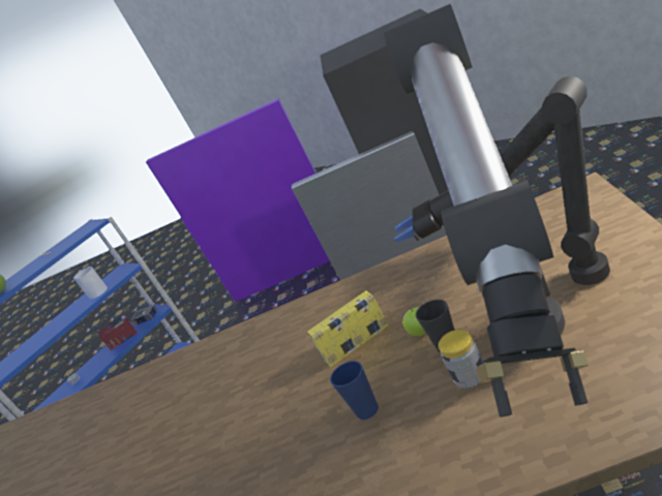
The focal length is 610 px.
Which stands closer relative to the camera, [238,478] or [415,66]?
[415,66]

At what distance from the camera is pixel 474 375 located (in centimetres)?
110.6

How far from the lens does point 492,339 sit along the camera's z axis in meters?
0.717

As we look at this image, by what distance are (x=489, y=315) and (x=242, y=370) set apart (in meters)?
0.915

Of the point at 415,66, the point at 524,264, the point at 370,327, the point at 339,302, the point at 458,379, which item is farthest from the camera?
the point at 339,302

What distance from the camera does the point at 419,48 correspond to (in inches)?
37.24

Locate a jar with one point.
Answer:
(460, 358)

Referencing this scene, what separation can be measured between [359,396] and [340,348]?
0.232 m

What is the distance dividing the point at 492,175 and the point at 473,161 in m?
0.034

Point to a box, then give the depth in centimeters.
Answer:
[348,329], 136.3 centimeters

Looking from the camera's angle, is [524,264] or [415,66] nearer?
[524,264]

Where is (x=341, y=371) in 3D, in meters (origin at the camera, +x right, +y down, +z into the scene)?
(0.022, 0.241, 1.187)

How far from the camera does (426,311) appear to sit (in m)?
1.250

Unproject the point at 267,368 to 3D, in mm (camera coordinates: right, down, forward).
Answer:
(-152, 291, 1481)

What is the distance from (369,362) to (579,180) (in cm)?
57.6

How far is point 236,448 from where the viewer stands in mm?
1282

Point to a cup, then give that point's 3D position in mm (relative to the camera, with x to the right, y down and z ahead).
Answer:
(355, 390), at (46, 266, 1136)

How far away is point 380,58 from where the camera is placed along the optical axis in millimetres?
2678

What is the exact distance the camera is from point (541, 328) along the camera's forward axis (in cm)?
71.2

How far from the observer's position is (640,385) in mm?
957
